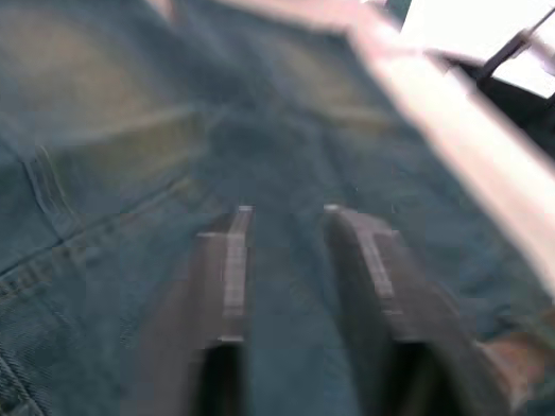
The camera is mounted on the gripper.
[request] Can you tell how far the surface at (441, 196) is from the camera in cm? Digits only.
[reply] 42.7
[request] More than 20 cm between the camera and the surface at (368, 249)?
[reply] no
[request] Range to the surface at (12, 353) in cm? Digits only.
[reply] 16.2
[request] Estimate the camera's range to the surface at (57, 229). (in cm) Digits only.
[reply] 20.5
